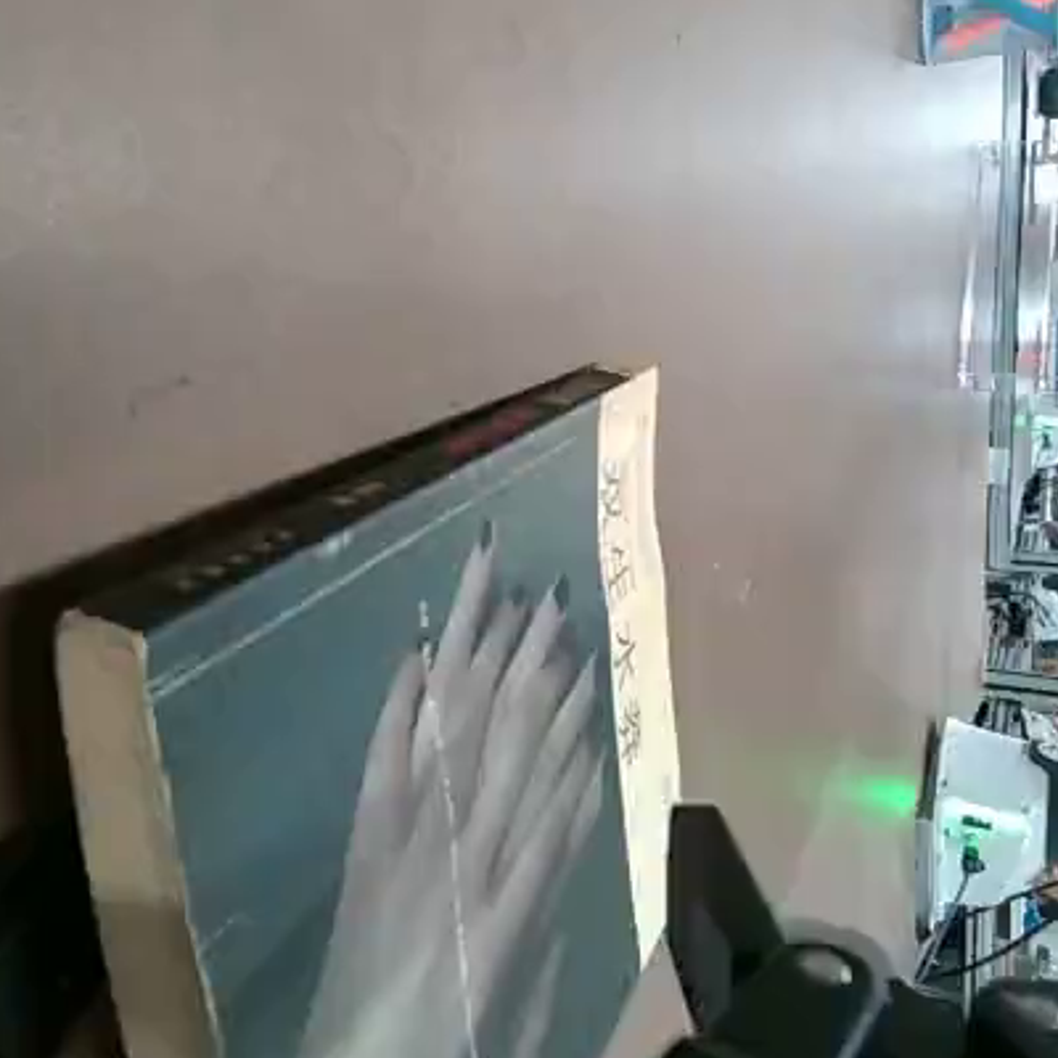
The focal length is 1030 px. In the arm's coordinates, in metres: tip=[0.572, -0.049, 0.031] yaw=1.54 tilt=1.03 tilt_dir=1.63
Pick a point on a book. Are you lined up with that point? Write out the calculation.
Book: pixel (371, 728)
Where the gripper would land if lowered vertically: (378, 820)
Offset right in the picture ≈ -0.001 m
Offset up in the picture ≈ 0.014 m
Picture right, in the arm's axes = (cos(yaw), sin(yaw)) = (cos(1.54), sin(1.54)) = (0.031, 1.000)
Picture up, in the arm's axes = (-sin(yaw), cos(yaw)) = (-1.000, 0.031)
Move = offset right × picture right + offset up × picture up = -0.001 × (0.031, 1.000) + 0.014 × (-1.000, 0.031) = (-0.014, -0.001) m
Goal = tip + move = (0.572, -0.049) + (-0.014, -0.001) = (0.558, -0.050) m
Length of the move = √((-0.014)² + (-0.001)²) = 0.014 m
Lined up (within 0.02 m)? 0.014 < 0.02, so yes
